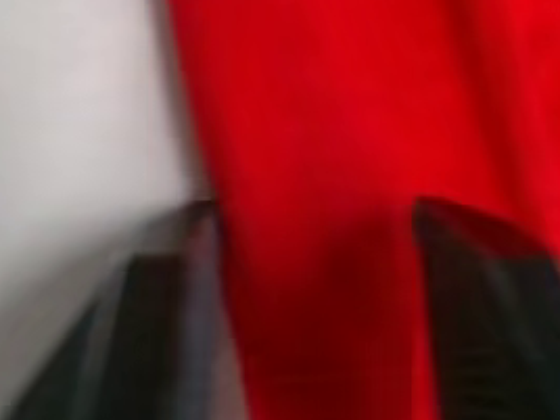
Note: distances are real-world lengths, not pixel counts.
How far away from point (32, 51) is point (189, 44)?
19 mm

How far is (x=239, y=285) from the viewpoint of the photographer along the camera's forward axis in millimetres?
95

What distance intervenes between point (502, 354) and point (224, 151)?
41 millimetres

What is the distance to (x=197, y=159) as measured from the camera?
97mm

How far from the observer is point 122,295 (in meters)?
0.074

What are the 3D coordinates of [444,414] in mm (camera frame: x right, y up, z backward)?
(17, -21, -84)

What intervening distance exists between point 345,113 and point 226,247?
23 millimetres

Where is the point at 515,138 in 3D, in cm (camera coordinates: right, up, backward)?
(3.2, 1.0, -11.2)

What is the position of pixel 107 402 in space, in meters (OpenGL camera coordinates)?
(-0.014, -0.015, -0.067)

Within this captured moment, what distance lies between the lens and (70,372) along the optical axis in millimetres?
68

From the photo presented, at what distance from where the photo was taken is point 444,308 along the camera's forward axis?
0.084 m

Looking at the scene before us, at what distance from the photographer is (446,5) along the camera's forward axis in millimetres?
113

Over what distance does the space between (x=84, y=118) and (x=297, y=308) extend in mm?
34

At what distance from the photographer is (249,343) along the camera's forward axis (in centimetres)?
9.6

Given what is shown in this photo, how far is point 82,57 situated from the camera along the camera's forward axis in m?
0.099

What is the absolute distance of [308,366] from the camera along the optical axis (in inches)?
3.79
